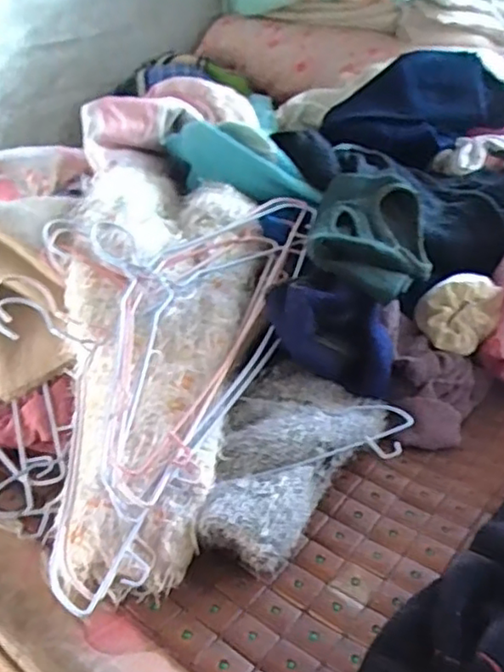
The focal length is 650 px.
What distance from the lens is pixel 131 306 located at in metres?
0.645

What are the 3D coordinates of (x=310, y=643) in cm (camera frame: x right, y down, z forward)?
(4.5, 23.7, 48.7)

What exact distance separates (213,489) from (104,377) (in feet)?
0.533

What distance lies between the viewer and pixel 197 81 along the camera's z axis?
1101 mm

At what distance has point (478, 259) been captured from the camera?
0.798m

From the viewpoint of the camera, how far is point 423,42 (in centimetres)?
126.1

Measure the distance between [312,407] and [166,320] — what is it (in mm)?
170

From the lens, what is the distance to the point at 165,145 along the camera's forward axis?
89.0cm

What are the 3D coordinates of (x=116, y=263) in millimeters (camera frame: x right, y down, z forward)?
(-137, -73, 668)

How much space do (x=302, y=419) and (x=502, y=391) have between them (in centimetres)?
29.7

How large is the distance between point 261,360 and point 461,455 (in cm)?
23.5

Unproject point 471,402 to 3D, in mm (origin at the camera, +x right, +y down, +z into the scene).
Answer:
(249, 75, 726)

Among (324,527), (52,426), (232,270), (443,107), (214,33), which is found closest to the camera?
(324,527)

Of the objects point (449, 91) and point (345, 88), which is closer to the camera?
point (449, 91)

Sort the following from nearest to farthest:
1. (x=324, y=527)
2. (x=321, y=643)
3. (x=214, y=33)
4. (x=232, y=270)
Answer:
(x=321, y=643)
(x=324, y=527)
(x=232, y=270)
(x=214, y=33)

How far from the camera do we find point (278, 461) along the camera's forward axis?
57.9 cm

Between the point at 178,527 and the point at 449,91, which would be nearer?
the point at 178,527

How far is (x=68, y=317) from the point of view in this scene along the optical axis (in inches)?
25.04

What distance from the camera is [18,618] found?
1.629 feet

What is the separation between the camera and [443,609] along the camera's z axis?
0.431m

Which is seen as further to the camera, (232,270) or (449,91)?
(449,91)

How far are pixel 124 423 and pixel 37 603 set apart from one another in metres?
0.159

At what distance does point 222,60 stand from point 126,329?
0.945 meters
